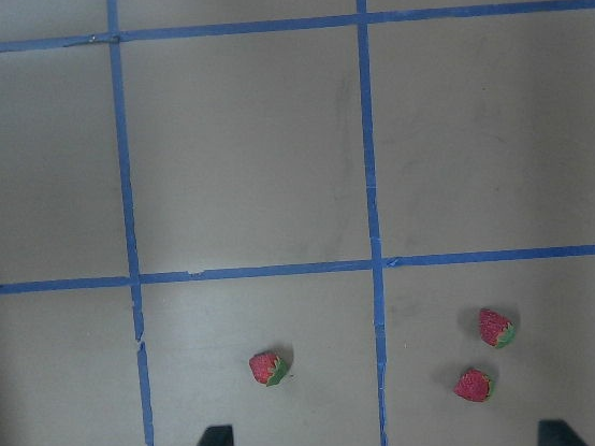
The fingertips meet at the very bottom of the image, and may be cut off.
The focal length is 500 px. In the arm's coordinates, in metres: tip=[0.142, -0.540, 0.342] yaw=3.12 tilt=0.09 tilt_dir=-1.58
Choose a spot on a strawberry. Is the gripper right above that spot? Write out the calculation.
Strawberry: at (269, 367)
Where the gripper would land: (361, 307)
Error right in the picture: about -0.091 m
Error up in the picture: about -0.053 m
Picture right, in the arm's axes = (cos(yaw), sin(yaw)) = (cos(3.12), sin(3.12)) = (-1.000, 0.022)
Picture up, in the arm's axes = (-sin(yaw), cos(yaw)) = (-0.022, -1.000)
Move = error right * picture right + error up * picture up = -0.091 * (-1.000, 0.022) + (-0.053) * (-0.022, -1.000) = (0.092, 0.051) m
Goal = tip + move = (0.142, -0.540) + (0.092, 0.051) = (0.234, -0.489) m
Length of the move = sqrt(0.092^2 + 0.051^2) = 0.105 m
Lined up (within 0.02 m)? 0.105 >= 0.02, so no
